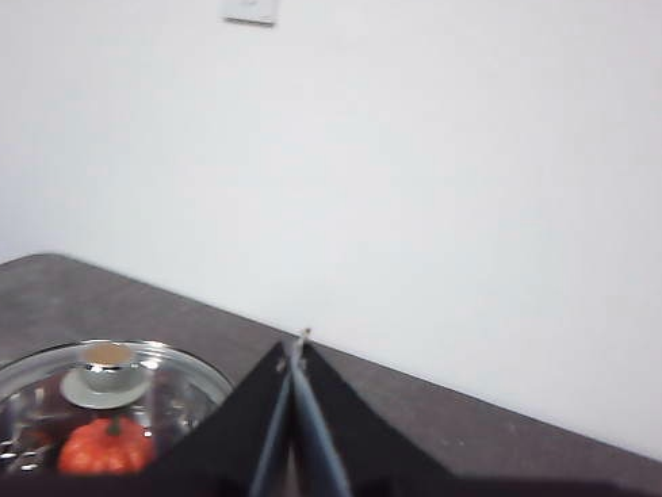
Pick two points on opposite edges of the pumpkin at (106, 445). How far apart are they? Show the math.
True span: about 7.7 cm
Endpoints: (64, 445), (153, 445)
Span in pixels = 153 - 64 = 89 px
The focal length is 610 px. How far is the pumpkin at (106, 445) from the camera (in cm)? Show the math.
Distance from the camera = focal length * true span / span in pixels = 610 * 7.7 / 89 = 52.8 cm
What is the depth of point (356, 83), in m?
0.831
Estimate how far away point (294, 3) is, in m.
0.842
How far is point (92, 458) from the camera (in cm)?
52.2
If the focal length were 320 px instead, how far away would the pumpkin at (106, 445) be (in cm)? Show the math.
Distance from the camera = focal length * true span / span in pixels = 320 * 7.7 / 89 = 27.7 cm
